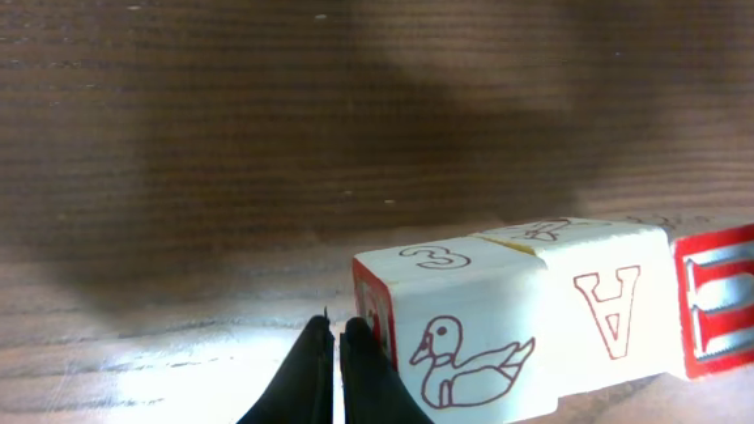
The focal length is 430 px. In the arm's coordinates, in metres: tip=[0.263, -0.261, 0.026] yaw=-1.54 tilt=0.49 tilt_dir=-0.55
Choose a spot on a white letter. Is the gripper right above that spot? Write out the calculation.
White letter: at (716, 296)
Spot straight below the gripper: (304, 294)
Offset right in the picture: about 0.079 m
Offset up in the picture: about 0.012 m
Picture right, in the arm's axes = (cos(yaw), sin(yaw)) = (cos(-1.54), sin(-1.54)) = (0.031, -1.000)
Picture up, in the arm's axes = (-sin(yaw), cos(yaw)) = (1.000, 0.031)
Move = offset right * picture right + offset up * picture up = 0.079 * (0.031, -1.000) + 0.012 * (1.000, 0.031) = (0.014, -0.079) m
New position = tip + move = (0.263, -0.261) + (0.014, -0.079) = (0.277, -0.340) m
Distance to move = sqrt(0.014^2 + (-0.079)^2) = 0.080 m
Lined up (within 0.02 m)? 0.080 >= 0.02, so no
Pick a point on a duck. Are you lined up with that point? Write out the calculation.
Duck: at (456, 336)
Spot straight below the gripper: (304, 294)
Offset right in the picture: about 0.017 m
Offset up in the picture: about 0.007 m (measured parallel to the ground, though from here the point appears below the landing spot)
Picture right, in the arm's axes = (cos(yaw), sin(yaw)) = (cos(-1.54), sin(-1.54)) = (0.031, -1.000)
Picture up, in the arm's axes = (-sin(yaw), cos(yaw)) = (1.000, 0.031)
Move = offset right * picture right + offset up * picture up = 0.017 * (0.031, -1.000) + 0.007 * (1.000, 0.031) = (0.008, -0.017) m
New position = tip + move = (0.263, -0.261) + (0.008, -0.017) = (0.271, -0.278) m
Distance to move = sqrt(0.008^2 + (-0.017)^2) = 0.019 m
Lined up (within 0.02 m)? 0.019 < 0.02, so yes
